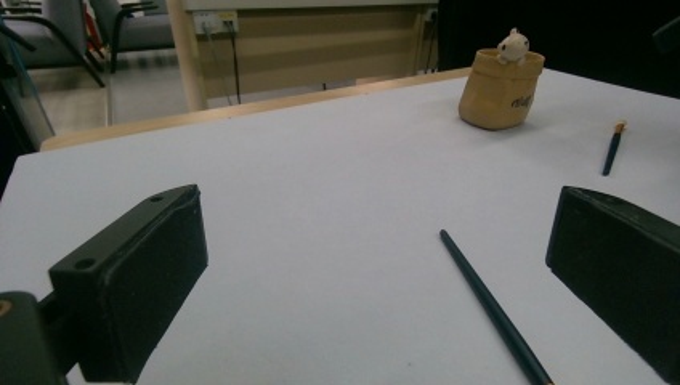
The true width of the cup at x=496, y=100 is 7 cm.
